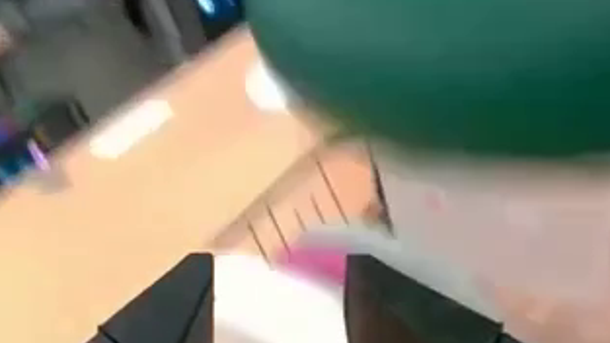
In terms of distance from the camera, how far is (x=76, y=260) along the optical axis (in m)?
0.90

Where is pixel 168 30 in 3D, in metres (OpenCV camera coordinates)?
(-0.810, -0.831, 3.642)

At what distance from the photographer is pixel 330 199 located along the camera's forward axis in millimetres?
838

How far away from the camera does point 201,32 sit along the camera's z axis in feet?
12.01

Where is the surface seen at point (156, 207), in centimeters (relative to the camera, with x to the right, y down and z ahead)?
(-23.3, 5.6, 96.3)

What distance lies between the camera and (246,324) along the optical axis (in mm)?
357

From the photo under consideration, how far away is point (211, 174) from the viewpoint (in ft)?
3.30

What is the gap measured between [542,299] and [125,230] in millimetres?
588

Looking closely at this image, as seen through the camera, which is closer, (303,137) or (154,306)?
(154,306)

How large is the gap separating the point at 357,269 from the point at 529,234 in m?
0.44

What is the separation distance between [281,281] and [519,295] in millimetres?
321

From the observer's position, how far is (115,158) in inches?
46.01

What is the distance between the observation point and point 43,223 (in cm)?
102.6

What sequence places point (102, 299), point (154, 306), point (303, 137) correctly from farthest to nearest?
1. point (303, 137)
2. point (102, 299)
3. point (154, 306)

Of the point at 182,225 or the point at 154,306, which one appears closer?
the point at 154,306

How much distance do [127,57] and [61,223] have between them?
120.18 inches

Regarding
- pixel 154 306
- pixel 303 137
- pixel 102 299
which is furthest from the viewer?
pixel 303 137

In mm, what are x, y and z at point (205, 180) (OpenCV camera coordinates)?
(-161, 14, 993)

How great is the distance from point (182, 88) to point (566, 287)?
1.02 meters

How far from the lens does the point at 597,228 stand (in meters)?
0.48

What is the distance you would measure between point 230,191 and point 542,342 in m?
0.50

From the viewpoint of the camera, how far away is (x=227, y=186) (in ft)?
3.16
